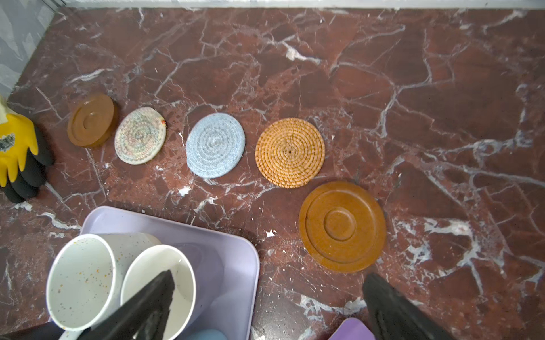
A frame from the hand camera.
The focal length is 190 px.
**Question:** How far left/right must the TCP travel to sit in line with the lavender tray @ (230,250)? Use inches. Format: JSON Positive means left.
**Answer:** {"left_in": 1.9}

**Question:** how far forward along the approach axis is the lavender tray @ (230,250) relative to the finger tips
Use inches. Format: JSON
**Answer:** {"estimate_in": 5.5}

